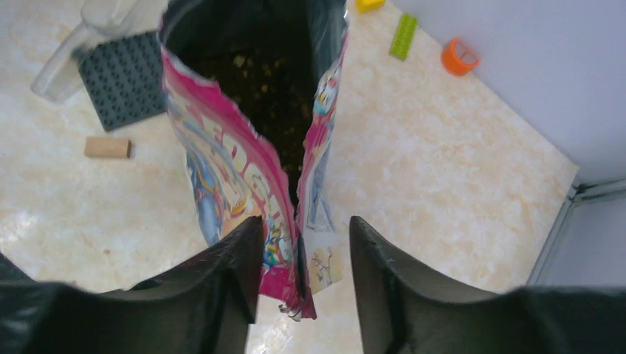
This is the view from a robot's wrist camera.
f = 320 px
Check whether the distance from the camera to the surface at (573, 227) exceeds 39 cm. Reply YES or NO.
YES
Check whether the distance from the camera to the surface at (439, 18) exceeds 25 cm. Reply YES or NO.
YES
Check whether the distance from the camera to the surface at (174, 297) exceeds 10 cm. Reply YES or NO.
NO
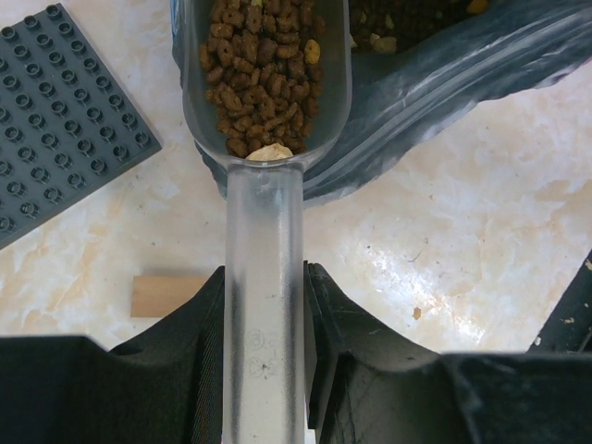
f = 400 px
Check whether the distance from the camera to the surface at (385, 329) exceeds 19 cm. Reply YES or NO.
NO
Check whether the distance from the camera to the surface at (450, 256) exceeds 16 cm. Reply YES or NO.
YES
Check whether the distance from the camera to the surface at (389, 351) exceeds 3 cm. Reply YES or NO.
YES
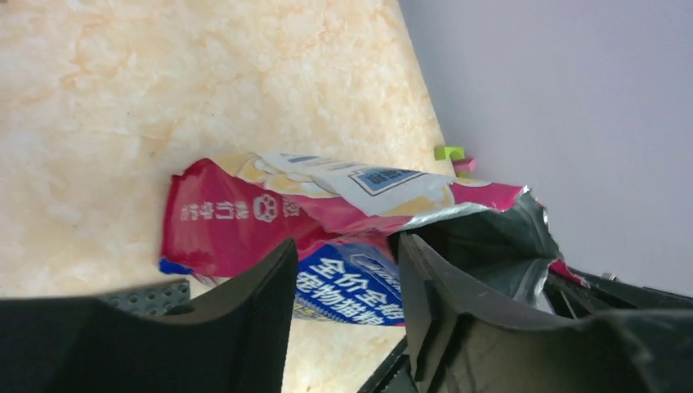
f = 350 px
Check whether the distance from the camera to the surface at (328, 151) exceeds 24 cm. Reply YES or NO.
YES
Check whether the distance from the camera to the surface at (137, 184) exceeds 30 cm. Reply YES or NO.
YES
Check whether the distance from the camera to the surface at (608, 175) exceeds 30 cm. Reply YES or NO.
YES
